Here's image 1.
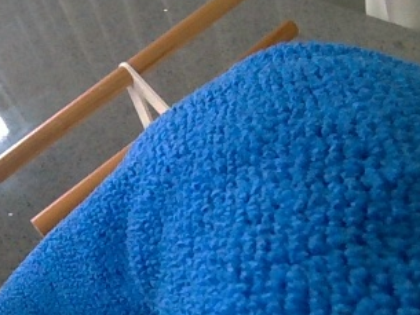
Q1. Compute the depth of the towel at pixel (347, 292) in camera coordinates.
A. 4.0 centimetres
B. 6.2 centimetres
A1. B

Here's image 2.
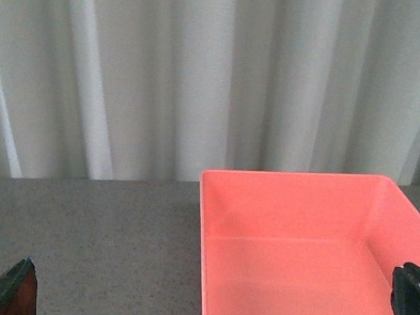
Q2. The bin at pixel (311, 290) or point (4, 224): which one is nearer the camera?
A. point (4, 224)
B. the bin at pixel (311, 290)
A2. B

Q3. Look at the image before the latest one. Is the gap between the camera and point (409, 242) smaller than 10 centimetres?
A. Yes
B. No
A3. A

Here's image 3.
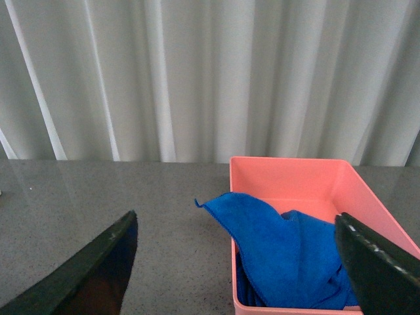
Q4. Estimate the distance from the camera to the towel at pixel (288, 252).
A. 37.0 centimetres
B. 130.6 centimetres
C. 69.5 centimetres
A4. A

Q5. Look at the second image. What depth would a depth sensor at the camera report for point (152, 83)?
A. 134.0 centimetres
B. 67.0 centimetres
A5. B

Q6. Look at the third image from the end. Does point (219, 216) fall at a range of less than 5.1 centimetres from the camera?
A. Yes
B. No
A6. B

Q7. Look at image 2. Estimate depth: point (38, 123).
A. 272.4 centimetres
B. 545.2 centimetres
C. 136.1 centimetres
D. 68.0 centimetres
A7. D

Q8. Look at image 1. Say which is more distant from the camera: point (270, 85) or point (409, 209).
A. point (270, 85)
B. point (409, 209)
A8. A

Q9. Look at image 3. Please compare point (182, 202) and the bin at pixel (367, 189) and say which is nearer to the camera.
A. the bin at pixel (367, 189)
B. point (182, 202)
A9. A

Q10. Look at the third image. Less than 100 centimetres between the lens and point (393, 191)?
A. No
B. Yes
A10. B

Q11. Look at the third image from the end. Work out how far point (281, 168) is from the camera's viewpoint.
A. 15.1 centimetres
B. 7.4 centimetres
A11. B

